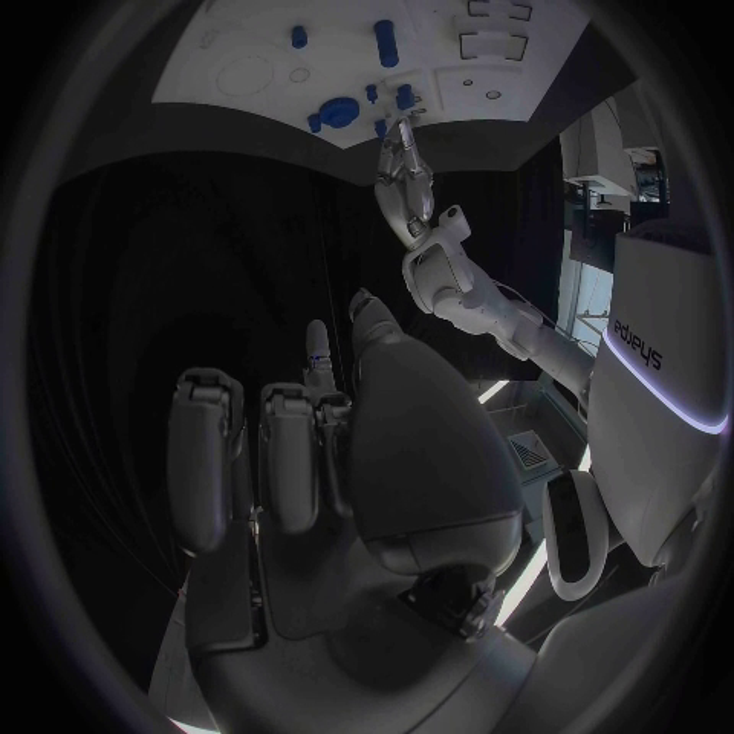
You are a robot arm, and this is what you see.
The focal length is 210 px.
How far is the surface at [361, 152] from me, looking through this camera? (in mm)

402

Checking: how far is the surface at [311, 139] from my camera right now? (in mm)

301

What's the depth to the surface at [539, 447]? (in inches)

81.5

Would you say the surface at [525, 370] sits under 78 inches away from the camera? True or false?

true

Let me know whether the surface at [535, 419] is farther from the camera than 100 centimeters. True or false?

true

